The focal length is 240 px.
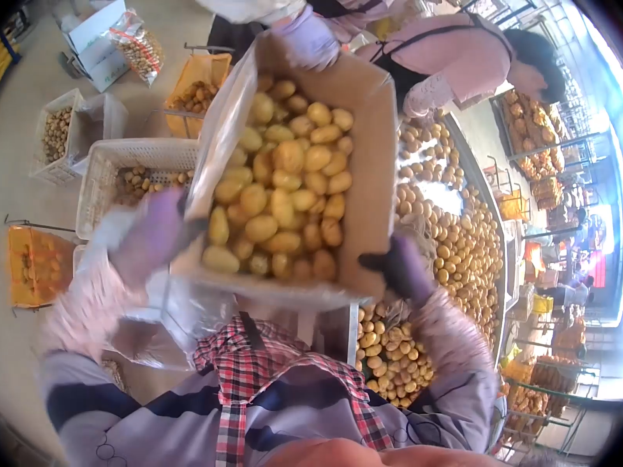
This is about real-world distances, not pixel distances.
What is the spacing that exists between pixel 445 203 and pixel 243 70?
2.836 feet

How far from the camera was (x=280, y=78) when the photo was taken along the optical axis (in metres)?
0.397

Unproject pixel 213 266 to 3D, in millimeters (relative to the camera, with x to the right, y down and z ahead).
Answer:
(-160, 54, 367)

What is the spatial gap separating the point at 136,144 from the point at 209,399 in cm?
83.5

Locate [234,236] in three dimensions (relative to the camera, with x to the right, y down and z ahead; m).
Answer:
(-0.133, 0.005, 0.399)

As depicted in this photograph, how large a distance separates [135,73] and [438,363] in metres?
1.955

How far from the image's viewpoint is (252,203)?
360 mm

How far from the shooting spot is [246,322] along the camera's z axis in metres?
0.602

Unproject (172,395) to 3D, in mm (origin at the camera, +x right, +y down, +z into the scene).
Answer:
(-156, 183, 190)

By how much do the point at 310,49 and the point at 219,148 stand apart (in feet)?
0.686

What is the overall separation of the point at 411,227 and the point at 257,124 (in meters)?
0.462

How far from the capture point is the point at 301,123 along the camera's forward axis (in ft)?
1.422

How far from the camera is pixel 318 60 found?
0.298m

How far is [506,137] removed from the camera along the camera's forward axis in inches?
88.52

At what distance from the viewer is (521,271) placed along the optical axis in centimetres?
201.3

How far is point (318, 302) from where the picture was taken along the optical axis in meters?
0.285

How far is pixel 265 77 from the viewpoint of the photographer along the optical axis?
38.7cm
